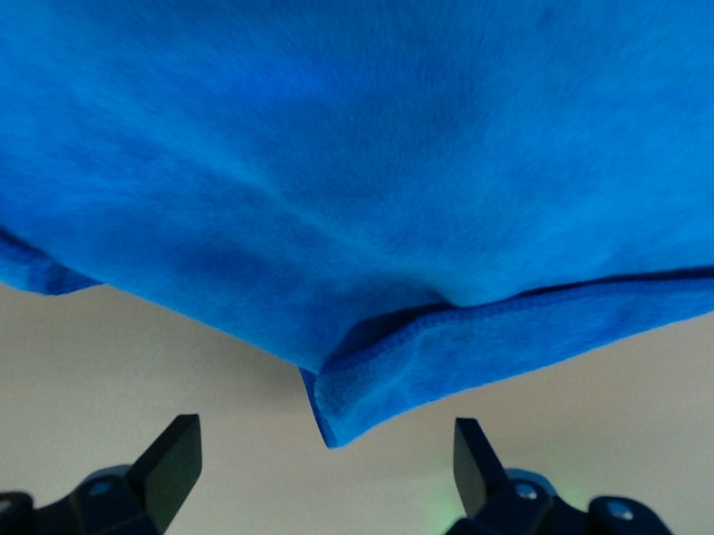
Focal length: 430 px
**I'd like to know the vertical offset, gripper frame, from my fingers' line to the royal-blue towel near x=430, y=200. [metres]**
0.084 m up

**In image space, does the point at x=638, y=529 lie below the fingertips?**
Yes

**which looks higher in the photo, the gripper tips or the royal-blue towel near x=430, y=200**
The royal-blue towel near x=430, y=200

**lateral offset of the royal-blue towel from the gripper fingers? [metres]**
0.034 m right

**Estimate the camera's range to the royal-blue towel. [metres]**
About 0.142 m

